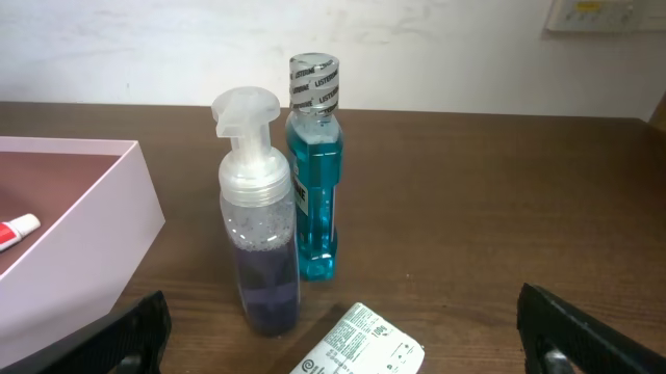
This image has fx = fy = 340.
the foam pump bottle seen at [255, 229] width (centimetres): 4.2
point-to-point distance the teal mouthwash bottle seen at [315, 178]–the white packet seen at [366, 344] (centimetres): 10.9
